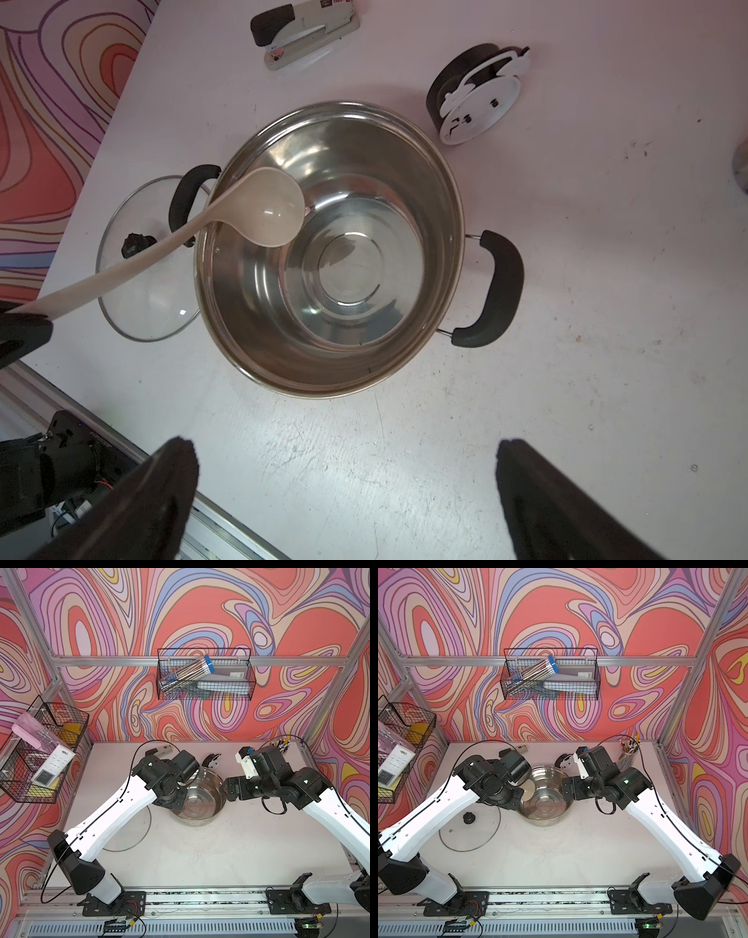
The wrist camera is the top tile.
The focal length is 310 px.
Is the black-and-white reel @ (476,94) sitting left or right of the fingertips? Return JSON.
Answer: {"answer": "right"}
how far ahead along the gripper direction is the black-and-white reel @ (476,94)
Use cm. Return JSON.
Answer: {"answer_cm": 29.8}
